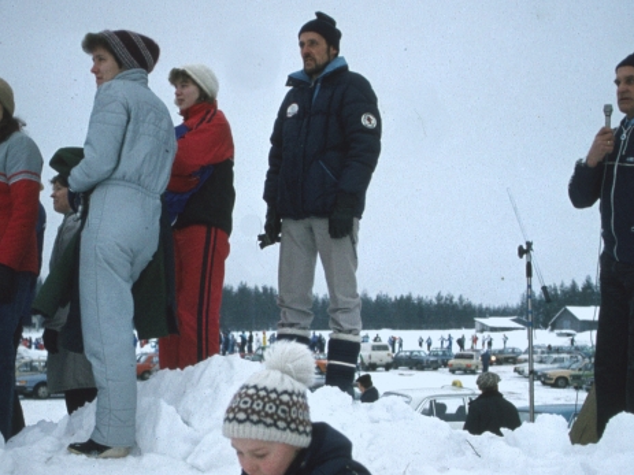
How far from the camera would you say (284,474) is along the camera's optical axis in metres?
1.92

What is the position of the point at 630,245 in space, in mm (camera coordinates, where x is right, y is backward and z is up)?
(1679, -3462, -45)

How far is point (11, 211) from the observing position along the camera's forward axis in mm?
3740

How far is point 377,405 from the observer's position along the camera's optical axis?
10.7 ft

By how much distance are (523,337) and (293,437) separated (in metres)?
70.6

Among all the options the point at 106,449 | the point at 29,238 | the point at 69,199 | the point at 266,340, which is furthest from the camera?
the point at 266,340

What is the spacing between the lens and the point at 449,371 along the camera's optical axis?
38.8 meters

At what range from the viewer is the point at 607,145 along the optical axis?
11.9ft

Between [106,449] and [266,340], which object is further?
[266,340]

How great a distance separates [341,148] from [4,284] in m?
2.06

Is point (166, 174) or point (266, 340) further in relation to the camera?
point (266, 340)

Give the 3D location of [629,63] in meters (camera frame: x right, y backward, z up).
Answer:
(1.76, -3.72, 0.98)

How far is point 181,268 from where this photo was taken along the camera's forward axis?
13.4ft

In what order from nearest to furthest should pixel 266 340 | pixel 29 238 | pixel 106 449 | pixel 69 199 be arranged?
pixel 106 449 < pixel 29 238 < pixel 69 199 < pixel 266 340

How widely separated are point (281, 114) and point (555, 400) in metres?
13.1

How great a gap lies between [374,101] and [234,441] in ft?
9.09

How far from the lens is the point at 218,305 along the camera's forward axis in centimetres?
417

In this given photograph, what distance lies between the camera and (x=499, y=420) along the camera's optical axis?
5839mm

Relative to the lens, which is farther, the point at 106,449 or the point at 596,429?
the point at 596,429

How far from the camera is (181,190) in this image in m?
4.14

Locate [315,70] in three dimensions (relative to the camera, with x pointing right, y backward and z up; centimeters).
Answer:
(-1, -435, 108)

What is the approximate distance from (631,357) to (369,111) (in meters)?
2.07

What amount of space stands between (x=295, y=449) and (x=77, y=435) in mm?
1985
